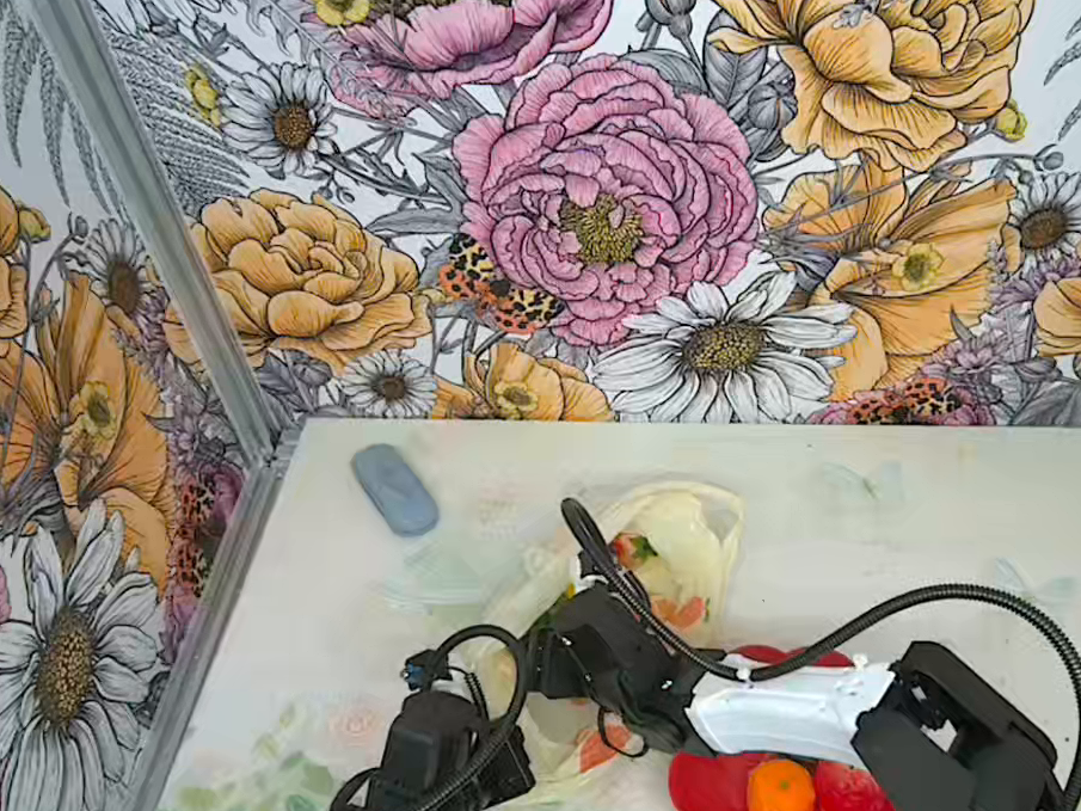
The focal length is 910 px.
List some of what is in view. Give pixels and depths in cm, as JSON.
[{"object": "fake orange", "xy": [781, 796], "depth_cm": 86.6}, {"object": "blue-grey eraser block", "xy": [382, 472], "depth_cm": 115.6}]
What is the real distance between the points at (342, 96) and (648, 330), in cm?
42.9
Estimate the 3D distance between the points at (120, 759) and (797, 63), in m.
1.002
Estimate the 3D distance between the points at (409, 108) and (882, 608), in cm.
71.6
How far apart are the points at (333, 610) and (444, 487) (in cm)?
21.5
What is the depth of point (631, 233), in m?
1.047
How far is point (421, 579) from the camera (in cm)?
109.7
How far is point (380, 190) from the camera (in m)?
1.006
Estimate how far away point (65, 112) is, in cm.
86.6
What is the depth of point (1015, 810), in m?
0.552
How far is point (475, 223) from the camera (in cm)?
103.9
